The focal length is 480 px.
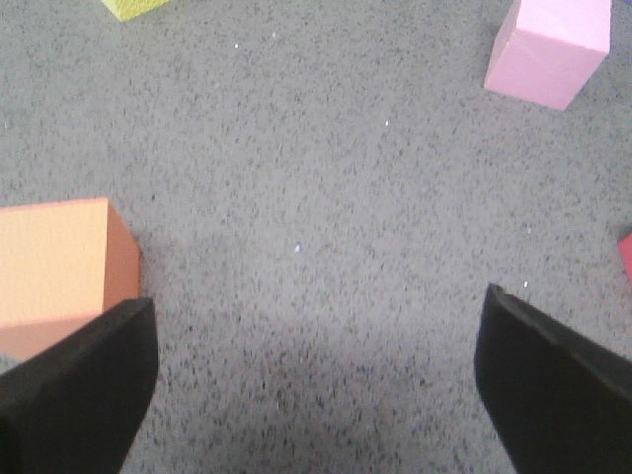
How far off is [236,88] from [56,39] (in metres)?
0.147

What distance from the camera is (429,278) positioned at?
297mm

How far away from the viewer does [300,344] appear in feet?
0.895

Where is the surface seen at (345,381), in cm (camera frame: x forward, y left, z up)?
(26.4, -1.5, -9.1)

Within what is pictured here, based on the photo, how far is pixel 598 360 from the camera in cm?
7.2

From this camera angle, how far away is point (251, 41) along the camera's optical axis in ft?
1.270

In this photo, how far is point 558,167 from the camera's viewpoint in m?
0.345

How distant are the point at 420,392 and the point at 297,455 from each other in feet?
0.238

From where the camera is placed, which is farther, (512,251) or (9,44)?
(9,44)

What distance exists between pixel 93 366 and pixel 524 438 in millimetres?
74

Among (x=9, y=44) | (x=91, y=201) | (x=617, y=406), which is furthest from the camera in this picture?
(x=9, y=44)

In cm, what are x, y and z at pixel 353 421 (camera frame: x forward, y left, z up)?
(25.5, -1.9, -10.8)

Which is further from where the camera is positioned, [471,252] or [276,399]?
[471,252]

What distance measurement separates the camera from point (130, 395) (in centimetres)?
8.9

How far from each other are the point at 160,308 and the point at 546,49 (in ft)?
0.985

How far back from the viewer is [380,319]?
0.282 meters

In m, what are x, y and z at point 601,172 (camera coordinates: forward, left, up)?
(0.344, -0.201, 0.030)

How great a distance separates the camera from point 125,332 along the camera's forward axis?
0.286ft

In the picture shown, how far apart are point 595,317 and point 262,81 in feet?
0.900

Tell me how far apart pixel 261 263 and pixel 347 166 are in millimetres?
92

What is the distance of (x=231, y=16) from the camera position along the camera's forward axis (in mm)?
401

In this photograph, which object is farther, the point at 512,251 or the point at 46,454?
the point at 512,251

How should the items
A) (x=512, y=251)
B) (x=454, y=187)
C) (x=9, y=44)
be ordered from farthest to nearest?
(x=9, y=44), (x=454, y=187), (x=512, y=251)
